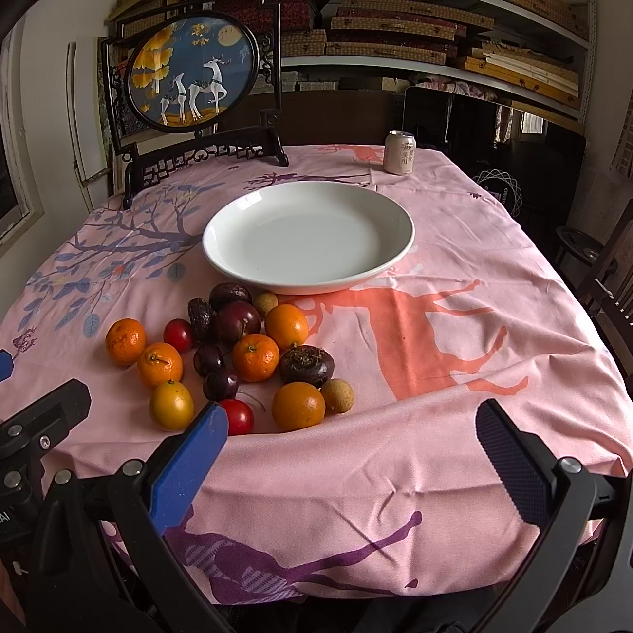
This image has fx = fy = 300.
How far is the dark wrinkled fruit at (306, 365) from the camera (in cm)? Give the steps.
Actual span ≈ 4.1 cm
Edges: (279, 362), (333, 369)
Span in pixels = √((333 − 279)² + (369 − 362)²) = 54 px
Distance = focal length × actual span / span in pixels = 300 × 4.1 / 54 = 22.8 cm
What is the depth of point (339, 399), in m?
0.20
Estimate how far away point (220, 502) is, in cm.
14.6
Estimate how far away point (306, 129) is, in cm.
111.3
